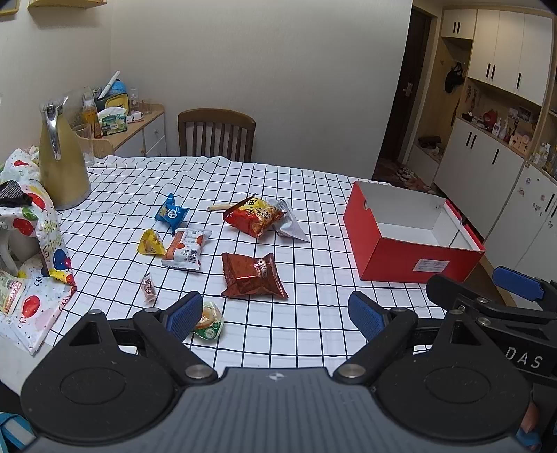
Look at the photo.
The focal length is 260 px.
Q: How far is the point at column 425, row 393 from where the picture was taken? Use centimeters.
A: About 4.5 centimeters from the camera.
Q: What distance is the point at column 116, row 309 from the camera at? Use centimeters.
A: 36.3 centimeters from the camera.
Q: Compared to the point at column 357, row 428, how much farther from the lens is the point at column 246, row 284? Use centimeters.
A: Estimated 37.1 centimeters.
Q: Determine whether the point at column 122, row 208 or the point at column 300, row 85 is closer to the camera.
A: Going with the point at column 122, row 208.
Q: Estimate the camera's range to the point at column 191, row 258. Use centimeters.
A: It's about 44.9 centimeters away.
